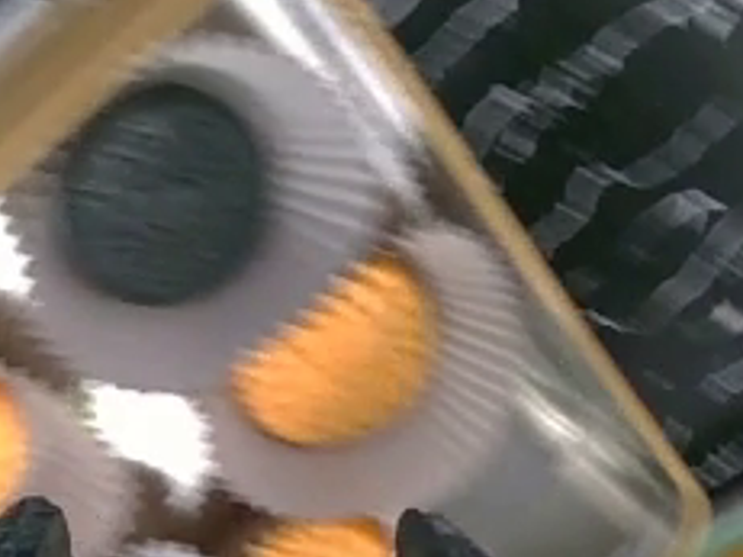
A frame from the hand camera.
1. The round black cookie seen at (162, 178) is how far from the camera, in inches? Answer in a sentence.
The image puts the round black cookie seen at (162, 178) at a depth of 9.9 inches.
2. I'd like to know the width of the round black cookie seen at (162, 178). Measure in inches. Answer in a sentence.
The real width of the round black cookie seen at (162, 178) is roughly 1.7 inches.
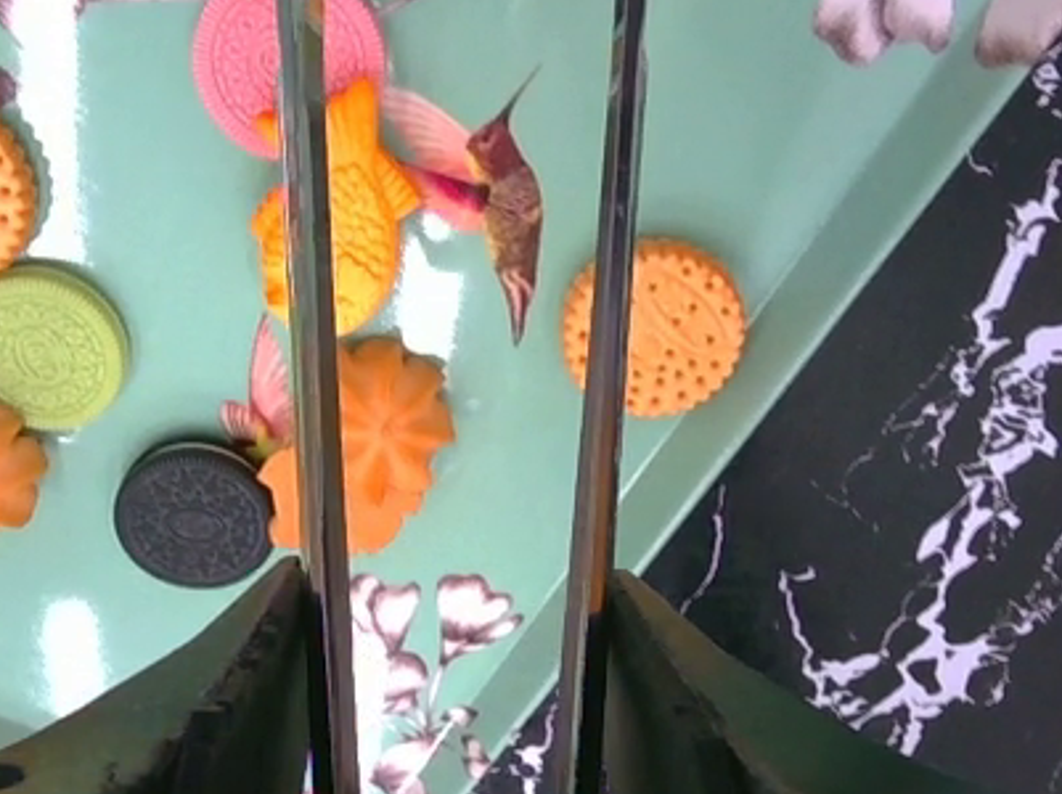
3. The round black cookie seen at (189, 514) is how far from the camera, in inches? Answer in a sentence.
The image puts the round black cookie seen at (189, 514) at a depth of 11.4 inches.
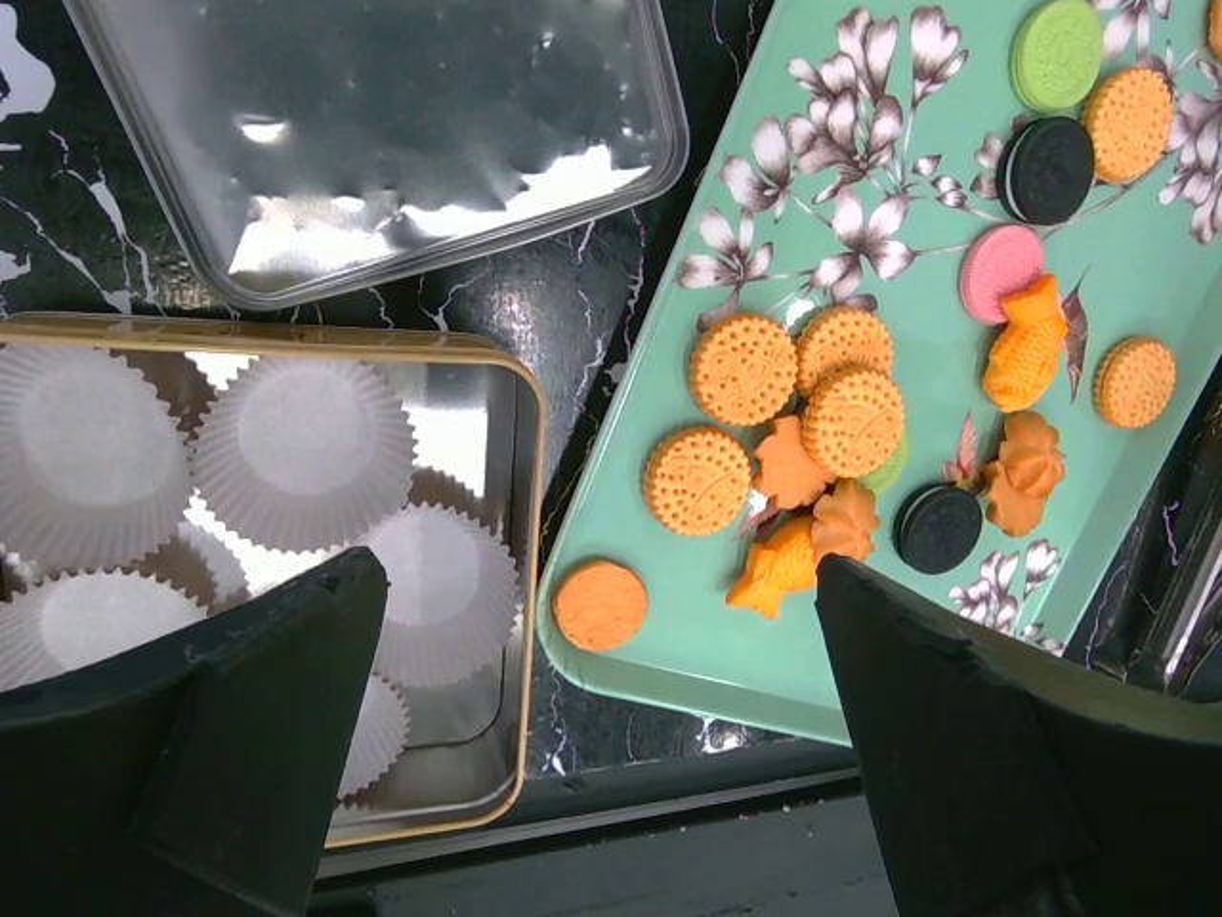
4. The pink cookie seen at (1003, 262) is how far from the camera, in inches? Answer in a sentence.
The image puts the pink cookie seen at (1003, 262) at a depth of 13.4 inches.
